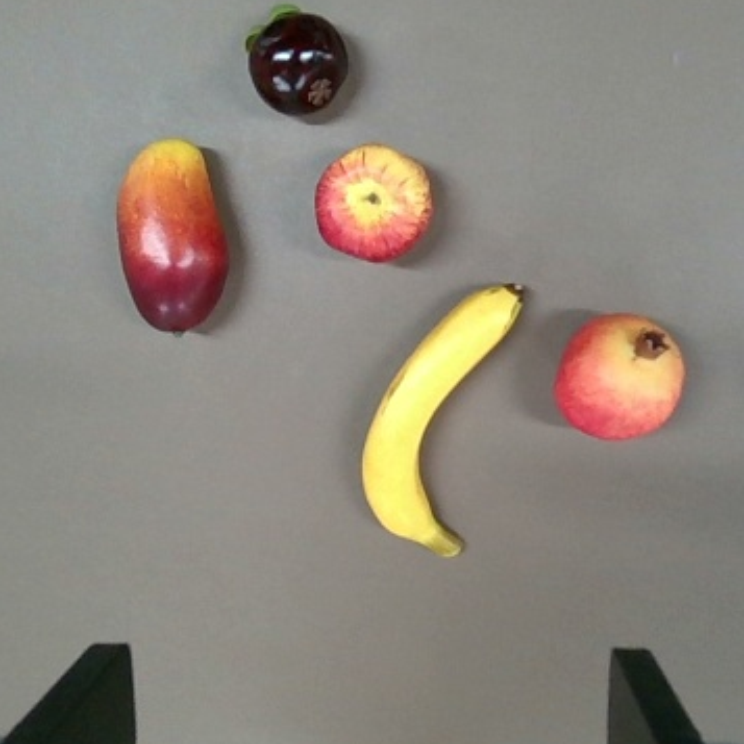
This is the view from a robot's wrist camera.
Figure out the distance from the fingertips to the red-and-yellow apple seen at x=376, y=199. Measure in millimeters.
354
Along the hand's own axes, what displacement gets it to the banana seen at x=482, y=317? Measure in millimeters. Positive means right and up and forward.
[48, 73, 353]
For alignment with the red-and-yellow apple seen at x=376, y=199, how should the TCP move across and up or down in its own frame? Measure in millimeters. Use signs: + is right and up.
[-17, 143]
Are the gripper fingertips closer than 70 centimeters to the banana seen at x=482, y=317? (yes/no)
yes
